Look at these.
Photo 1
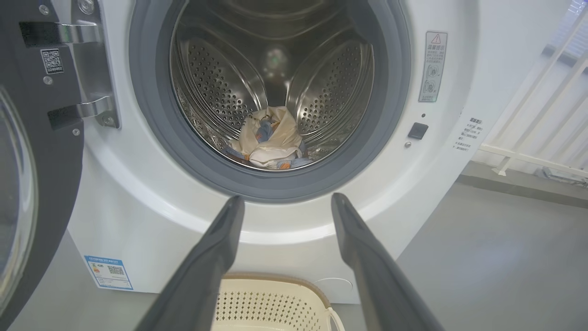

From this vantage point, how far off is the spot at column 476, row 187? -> That's 50.4 inches.
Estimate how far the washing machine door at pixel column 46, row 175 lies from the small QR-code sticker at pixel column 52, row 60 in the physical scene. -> About 3.9 inches, straight-line.
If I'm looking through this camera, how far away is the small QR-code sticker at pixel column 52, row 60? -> 6.7 inches, roughly.
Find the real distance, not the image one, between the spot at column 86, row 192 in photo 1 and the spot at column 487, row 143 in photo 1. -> About 65.5 inches.
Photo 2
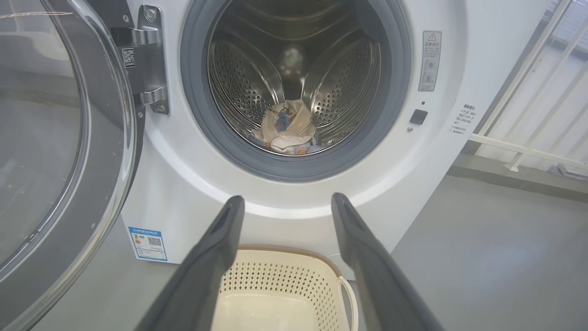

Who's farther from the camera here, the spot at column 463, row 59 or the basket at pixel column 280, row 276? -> I think the basket at pixel column 280, row 276.
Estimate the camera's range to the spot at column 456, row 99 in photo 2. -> 12.4 inches or so.
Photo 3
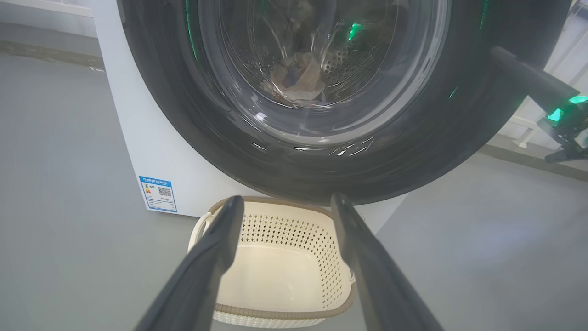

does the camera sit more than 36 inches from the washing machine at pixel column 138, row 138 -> No.
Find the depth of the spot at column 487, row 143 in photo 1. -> About 48.0 inches.
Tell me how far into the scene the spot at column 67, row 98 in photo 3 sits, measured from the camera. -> Approximately 30.9 inches.
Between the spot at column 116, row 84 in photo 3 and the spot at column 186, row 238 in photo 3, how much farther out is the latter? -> Depth difference is 7.3 inches.
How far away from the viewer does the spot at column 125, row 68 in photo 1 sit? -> The camera is 9.0 inches from the spot at column 125, row 68 in photo 1.
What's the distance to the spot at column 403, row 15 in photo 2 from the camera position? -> Its depth is about 10.6 inches.
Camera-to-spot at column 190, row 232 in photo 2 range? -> Maybe 17.6 inches.
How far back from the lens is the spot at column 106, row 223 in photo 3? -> Roughly 19.4 inches.
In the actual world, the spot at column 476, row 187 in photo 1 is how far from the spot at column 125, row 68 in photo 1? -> Somewhere around 65.1 inches.
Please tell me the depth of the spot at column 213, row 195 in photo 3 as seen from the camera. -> Around 19.0 inches.
